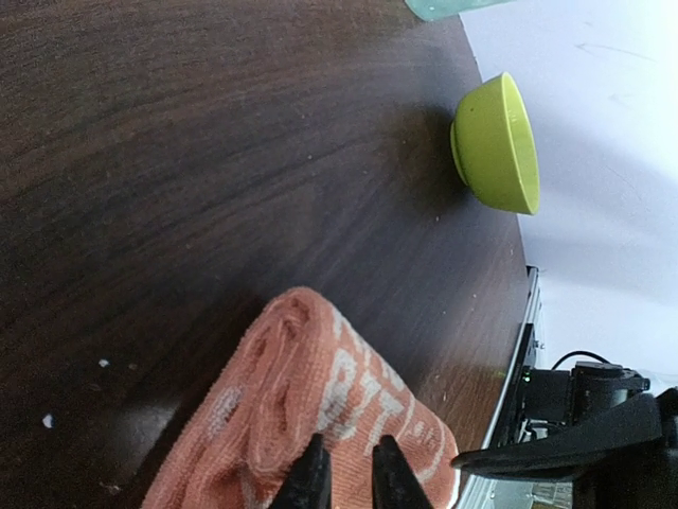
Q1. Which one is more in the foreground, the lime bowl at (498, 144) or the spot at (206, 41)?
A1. spot at (206, 41)

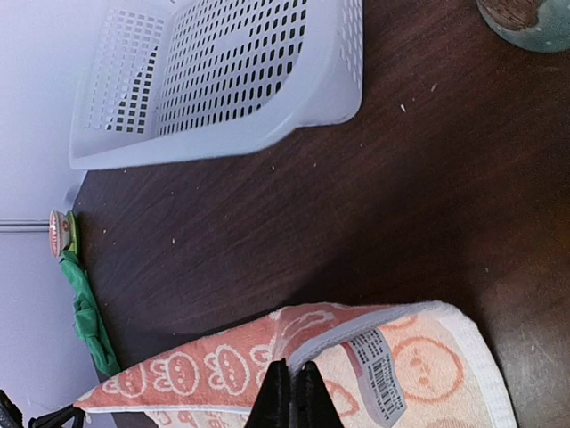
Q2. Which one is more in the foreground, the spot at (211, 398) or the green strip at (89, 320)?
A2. spot at (211, 398)

